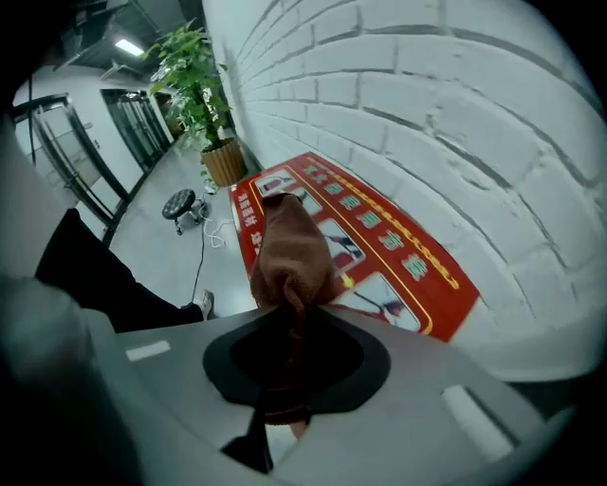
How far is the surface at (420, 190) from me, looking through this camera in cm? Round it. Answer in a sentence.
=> The depth of the surface at (420, 190) is 16 cm.
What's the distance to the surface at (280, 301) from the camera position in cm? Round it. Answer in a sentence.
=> The distance from the camera to the surface at (280, 301) comes out to 10 cm.
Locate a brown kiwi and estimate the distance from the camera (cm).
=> I don't see a brown kiwi.
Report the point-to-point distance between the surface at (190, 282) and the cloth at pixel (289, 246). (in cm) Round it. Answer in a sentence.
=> Taking depth into account, the surface at (190, 282) and the cloth at pixel (289, 246) are 97 cm apart.
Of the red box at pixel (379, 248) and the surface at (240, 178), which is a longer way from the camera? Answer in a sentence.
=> Between the red box at pixel (379, 248) and the surface at (240, 178), the one lying at greater depth is the surface at (240, 178).
